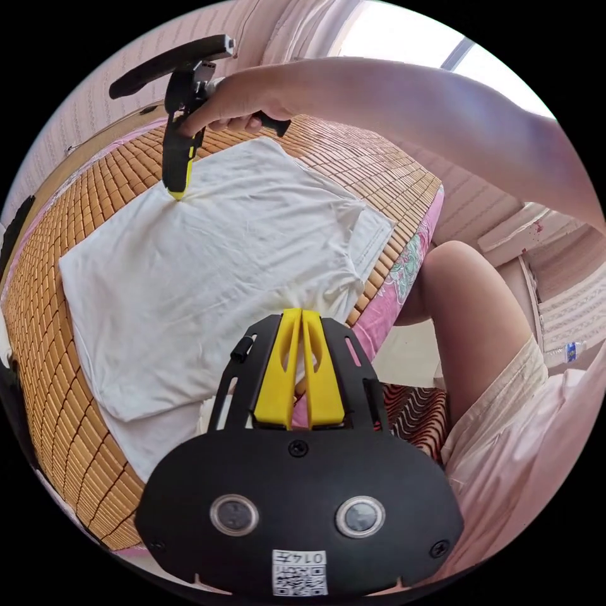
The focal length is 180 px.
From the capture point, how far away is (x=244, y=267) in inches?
7.62

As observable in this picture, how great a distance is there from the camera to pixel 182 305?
16.2cm

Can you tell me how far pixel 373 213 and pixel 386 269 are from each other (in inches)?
5.04

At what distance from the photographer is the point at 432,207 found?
430mm

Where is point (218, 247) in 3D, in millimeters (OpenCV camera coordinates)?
(-105, -73, 193)

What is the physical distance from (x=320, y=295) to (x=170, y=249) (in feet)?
0.65

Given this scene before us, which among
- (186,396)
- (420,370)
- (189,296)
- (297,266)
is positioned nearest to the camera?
(186,396)

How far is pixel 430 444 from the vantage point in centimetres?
19.3

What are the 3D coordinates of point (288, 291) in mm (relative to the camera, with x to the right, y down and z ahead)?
(-19, -19, 198)

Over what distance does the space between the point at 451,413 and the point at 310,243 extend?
1.239 ft

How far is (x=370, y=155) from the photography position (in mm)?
435

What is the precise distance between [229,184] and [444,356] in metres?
0.51

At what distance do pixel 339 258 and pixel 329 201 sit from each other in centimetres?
12.3

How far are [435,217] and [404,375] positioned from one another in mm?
817

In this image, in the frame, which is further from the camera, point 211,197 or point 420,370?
point 420,370

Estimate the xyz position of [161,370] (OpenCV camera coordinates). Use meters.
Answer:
(-0.143, 0.062, 0.136)

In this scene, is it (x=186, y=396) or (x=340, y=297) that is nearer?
(x=186, y=396)

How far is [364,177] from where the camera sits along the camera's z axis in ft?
1.15

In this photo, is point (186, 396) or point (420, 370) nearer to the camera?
point (186, 396)

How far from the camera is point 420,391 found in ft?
0.97

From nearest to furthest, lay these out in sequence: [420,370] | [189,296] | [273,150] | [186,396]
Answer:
[186,396] < [189,296] < [273,150] < [420,370]

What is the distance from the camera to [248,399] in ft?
0.21

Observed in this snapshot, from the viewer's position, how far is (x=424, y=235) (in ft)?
1.15
